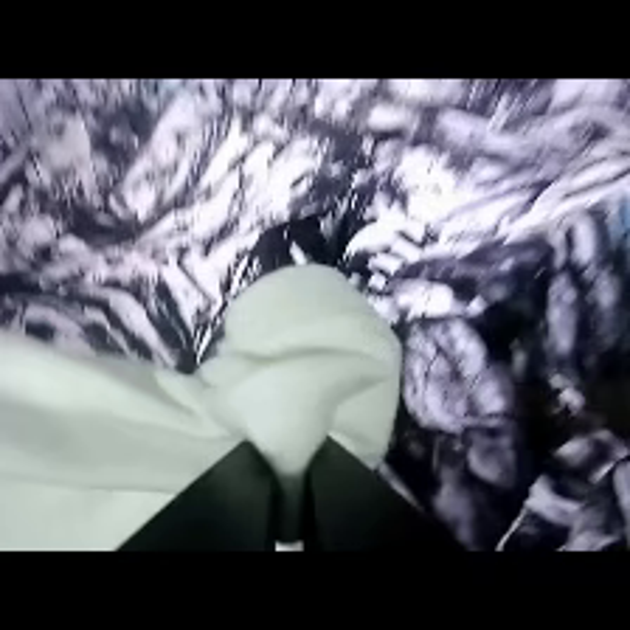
From where the picture was taken, the point at (530, 161) is about 43.7 cm away.
Seen from the camera, the point at (414, 305) lies at a depth of 44.2 cm.
The depth of the point at (271, 111) is 48.4 cm.
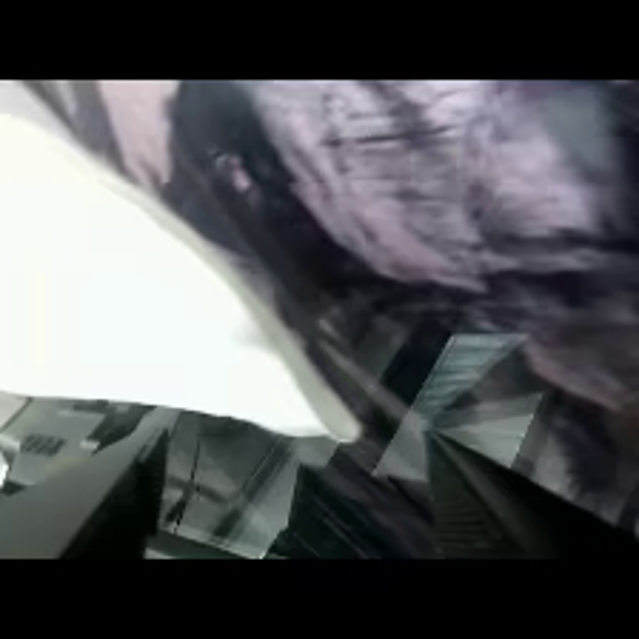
From where the picture was taken, the point at (358, 298) is about 16.9 cm away.
Seen from the camera, the point at (440, 483) lies at a depth of 17.6 cm.
The depth of the point at (215, 115) is 15.1 cm.
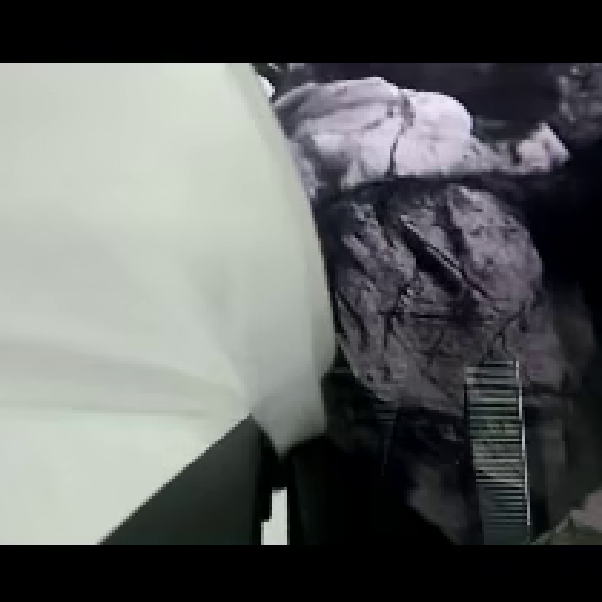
From where the picture was taken, the point at (359, 87) is about 15.2 cm away.
Seen from the camera, the point at (121, 118) lies at a depth of 16.1 cm.
The depth of the point at (462, 98) is 15.1 cm.
